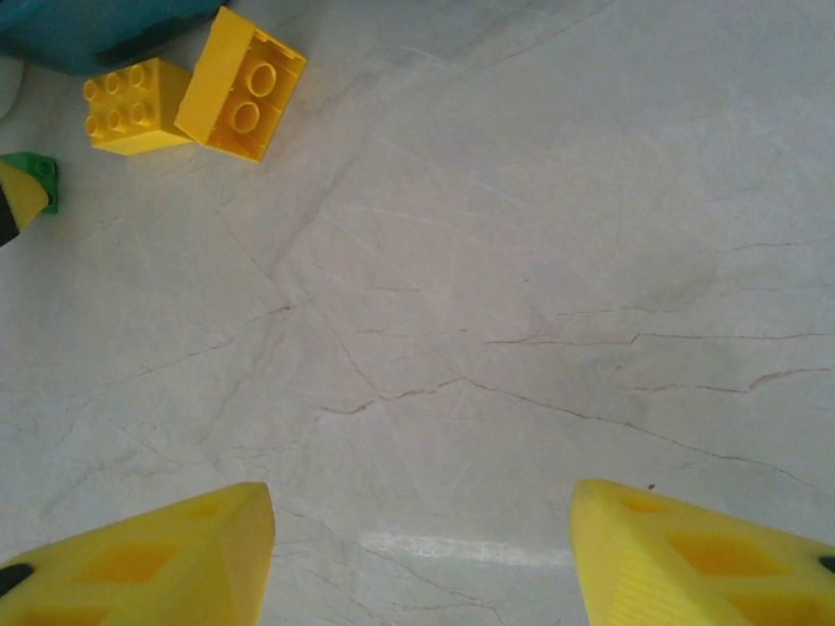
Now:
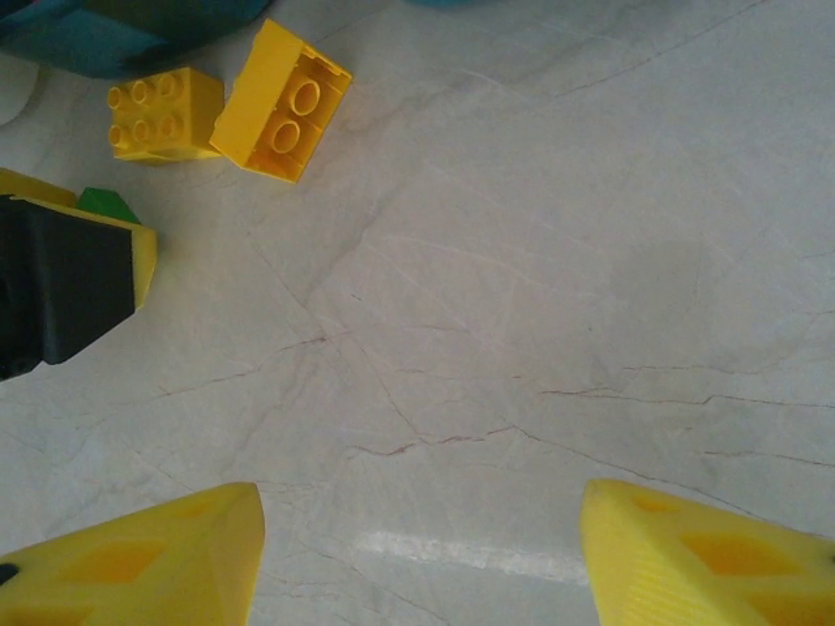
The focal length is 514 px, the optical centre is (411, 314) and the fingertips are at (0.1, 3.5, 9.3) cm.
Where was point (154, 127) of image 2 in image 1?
[126, 115]
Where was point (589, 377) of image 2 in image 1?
[528, 325]
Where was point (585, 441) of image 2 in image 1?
[526, 386]
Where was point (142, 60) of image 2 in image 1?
[117, 56]
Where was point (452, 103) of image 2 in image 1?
[396, 79]
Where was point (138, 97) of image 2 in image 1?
[111, 88]
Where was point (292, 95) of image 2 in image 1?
[249, 77]
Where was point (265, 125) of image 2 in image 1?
[224, 105]
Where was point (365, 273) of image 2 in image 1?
[324, 242]
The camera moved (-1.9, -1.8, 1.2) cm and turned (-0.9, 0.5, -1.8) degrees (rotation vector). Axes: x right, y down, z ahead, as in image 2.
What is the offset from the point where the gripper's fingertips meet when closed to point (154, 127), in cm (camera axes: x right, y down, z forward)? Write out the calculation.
Same point in image 1: (126, 115)
Lens distortion: small
Without the rotation = (126, 115) rotated by (0.9, -0.5, 1.8) degrees = (125, 96)
Parallax in y = 96 − 127 = -31 px
Pixels from centre = 96 − 314 = -218 px
Depth = (focal length × move down − pixels from centre × move ahead) / parallax = (514 × (-1.8) − (-218) × 1.2) / (-31) = (-925.2 − (-261.6)) / (-31) = -663.6 / (-31) = 21.4 cm
Right of the camera ≈ -10.8 cm
Down from the camera ≈ -7.9 cm
Offset = (right, down, depth) − fingertips = (-10.8, -7.9, 21.4) − (0.1, 3.5, 9.3) = (-10.9, -11.4, 12.1) cm
Between the fingers? no
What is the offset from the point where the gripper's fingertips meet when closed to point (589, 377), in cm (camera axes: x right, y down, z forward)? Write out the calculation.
Same point in image 1: (528, 325)
Lens distortion: small
Without the rotation = (528, 325) rotated by (0.9, -0.5, 1.8) degrees = (523, 321)
Parallax in x = 523 − 589 = -66 px
Pixels from centre = 523 − 411 = 112 px
Depth = (focal length × move right − pixels from centre × move ahead) / parallax = (514 × (-1.9) − 112 × 1.2) / (-66) = (-976.6 − 134.4) / (-66) = -1111 / (-66) = 16.8 cm
Right of the camera = (x − centre x) × depth / focal length = (589 − 411) × 16.8 / 514 = 5.8 cm
Down from the camera = (y − centre y) × depth / focal length = (377 − 314) × 16.8 / 514 = 2.1 cm
Offset = (right, down, depth) − fingertips = (5.8, 2.1, 16.8) − (0.1, 3.5, 9.3) = (5.7, -1.4, 7.5) cm
Between the fingers? no
